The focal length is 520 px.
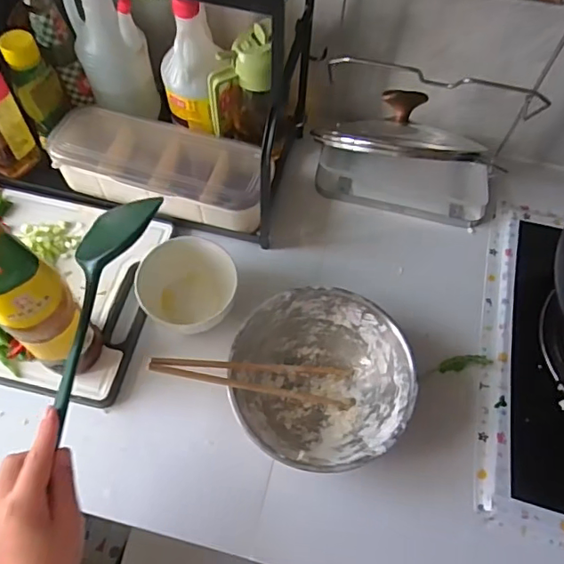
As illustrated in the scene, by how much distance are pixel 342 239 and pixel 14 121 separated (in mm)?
467

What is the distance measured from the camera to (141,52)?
27.86 inches

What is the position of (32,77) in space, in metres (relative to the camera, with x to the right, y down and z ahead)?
(-0.327, -0.268, 0.685)

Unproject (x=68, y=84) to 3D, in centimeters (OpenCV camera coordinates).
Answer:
(-30.6, -28.4, 75.0)

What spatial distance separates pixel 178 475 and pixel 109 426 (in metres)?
0.10

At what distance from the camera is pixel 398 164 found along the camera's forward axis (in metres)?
0.80

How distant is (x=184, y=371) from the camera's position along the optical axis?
51.8 cm

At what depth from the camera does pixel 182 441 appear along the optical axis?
58.0 centimetres

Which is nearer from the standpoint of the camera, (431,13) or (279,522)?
(279,522)

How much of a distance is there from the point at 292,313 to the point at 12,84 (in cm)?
46.5

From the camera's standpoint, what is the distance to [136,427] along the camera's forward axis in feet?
1.92

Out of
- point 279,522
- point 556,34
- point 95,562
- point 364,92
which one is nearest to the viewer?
point 279,522

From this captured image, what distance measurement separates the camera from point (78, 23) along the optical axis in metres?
0.69

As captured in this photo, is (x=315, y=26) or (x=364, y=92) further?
(x=364, y=92)

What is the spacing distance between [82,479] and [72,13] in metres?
0.57

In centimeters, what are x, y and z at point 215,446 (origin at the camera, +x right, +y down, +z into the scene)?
(-7.3, 18.1, 57.6)

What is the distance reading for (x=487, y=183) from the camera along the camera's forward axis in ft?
2.54

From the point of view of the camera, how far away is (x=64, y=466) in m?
0.43

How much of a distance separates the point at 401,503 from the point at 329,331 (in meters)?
0.21

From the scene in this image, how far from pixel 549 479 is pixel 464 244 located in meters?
0.35

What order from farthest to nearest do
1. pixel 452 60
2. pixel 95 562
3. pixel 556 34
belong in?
pixel 95 562 > pixel 452 60 > pixel 556 34

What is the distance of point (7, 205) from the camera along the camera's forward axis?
71.2 centimetres
